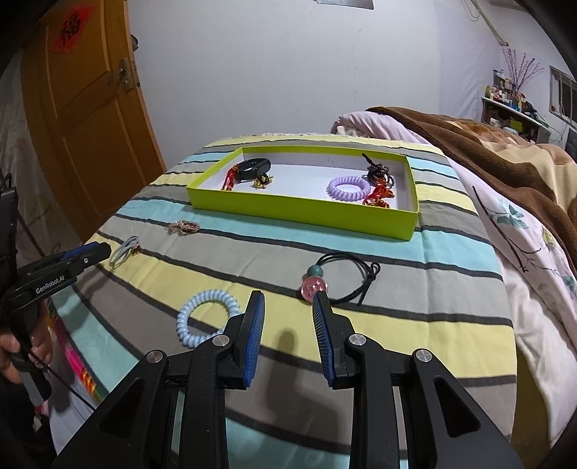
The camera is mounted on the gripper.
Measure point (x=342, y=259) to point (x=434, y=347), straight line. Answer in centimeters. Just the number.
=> 11.0
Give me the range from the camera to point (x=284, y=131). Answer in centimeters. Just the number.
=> 127.4
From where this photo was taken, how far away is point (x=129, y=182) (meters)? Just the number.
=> 0.976
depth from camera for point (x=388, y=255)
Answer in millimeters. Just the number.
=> 188
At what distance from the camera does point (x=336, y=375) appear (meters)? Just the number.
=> 0.065
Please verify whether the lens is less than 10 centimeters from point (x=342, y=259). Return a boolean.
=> False
